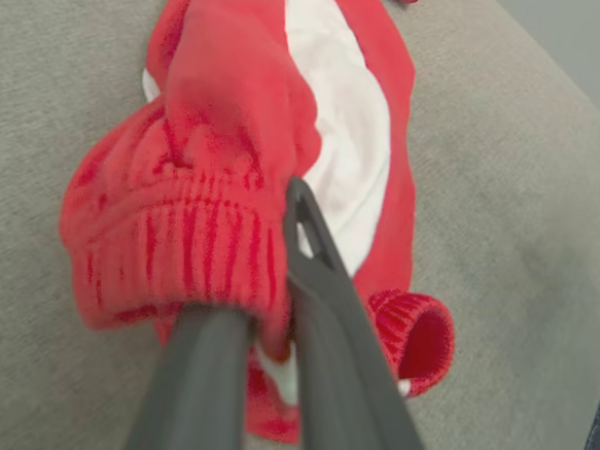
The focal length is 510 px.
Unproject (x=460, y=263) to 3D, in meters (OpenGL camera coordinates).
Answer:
(0.089, -0.020, -0.289)

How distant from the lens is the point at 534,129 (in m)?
0.403

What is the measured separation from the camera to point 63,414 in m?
0.163

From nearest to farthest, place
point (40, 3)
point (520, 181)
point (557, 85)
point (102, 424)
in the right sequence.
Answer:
1. point (102, 424)
2. point (40, 3)
3. point (520, 181)
4. point (557, 85)

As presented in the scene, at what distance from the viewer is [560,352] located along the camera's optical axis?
0.995ft

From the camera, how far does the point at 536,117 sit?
0.416m

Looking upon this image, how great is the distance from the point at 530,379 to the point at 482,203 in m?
0.103

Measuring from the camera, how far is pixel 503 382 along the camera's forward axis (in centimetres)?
27.1

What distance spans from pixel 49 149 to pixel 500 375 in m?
0.241

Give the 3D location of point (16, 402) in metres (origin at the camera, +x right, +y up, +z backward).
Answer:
(-0.087, -0.054, -0.158)

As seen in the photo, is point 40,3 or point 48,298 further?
point 40,3

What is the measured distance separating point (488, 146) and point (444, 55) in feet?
0.280

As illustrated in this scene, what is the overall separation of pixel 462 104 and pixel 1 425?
32.9 cm

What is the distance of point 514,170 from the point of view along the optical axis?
35.9 centimetres

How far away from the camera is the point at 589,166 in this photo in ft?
1.386

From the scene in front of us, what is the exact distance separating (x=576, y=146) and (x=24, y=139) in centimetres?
41.7

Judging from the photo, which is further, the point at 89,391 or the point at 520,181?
the point at 520,181

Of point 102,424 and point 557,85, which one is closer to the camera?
point 102,424

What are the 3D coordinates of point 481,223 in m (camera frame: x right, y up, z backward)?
(0.110, 0.001, -0.313)

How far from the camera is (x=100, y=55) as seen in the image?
0.226 metres

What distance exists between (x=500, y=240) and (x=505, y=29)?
0.883 feet

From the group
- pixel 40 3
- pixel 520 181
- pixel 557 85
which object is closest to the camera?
pixel 40 3

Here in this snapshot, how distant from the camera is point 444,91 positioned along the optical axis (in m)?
0.358
